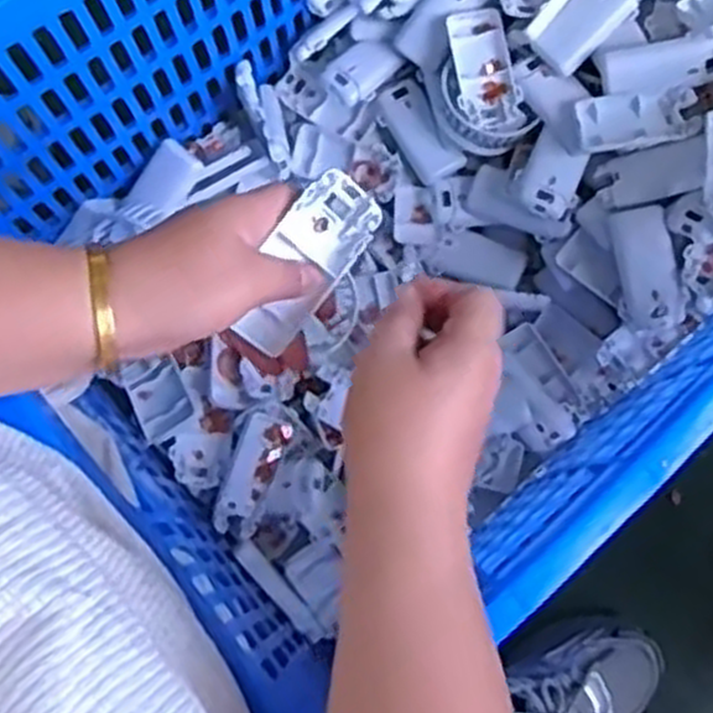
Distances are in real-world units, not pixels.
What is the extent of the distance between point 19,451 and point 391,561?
204mm

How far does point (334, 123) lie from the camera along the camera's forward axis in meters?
0.795

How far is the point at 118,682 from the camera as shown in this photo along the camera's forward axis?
0.316 meters

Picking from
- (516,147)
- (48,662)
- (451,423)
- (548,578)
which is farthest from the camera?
(516,147)

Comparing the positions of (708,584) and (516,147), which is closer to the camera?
(516,147)

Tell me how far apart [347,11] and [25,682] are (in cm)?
62.3

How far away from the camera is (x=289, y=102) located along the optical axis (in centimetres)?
81.1

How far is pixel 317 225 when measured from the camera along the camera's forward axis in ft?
1.567

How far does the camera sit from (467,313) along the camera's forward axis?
0.428 m

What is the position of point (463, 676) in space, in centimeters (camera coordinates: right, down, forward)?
(4.2, 12.2, 37.0)

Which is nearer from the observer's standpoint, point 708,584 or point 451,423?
point 451,423

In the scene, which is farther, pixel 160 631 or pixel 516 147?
pixel 516 147

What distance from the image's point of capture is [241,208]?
45.0 cm

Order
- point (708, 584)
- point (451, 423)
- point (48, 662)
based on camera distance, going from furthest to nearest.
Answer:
point (708, 584), point (451, 423), point (48, 662)

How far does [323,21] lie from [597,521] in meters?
0.495

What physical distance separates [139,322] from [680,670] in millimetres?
612

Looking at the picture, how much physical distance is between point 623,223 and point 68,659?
52.6 centimetres

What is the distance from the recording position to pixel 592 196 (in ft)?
2.349

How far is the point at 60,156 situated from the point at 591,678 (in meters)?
0.584

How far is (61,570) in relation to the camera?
33.5 centimetres

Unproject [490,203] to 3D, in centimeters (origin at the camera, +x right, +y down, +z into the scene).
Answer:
(11.1, -12.7, 75.1)

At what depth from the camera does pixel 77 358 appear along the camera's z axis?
0.428 meters

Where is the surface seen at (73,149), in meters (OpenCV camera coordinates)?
(-0.215, -0.160, 0.714)
